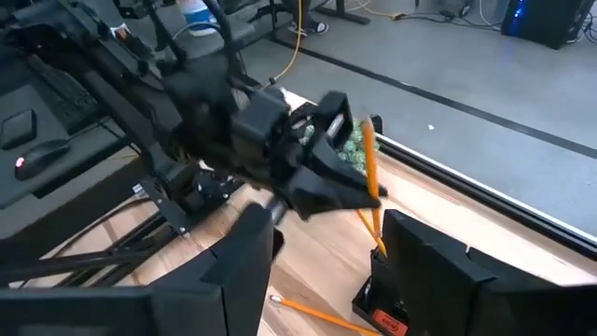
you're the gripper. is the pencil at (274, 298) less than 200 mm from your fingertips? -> No.
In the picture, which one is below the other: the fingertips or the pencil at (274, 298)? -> The pencil at (274, 298).
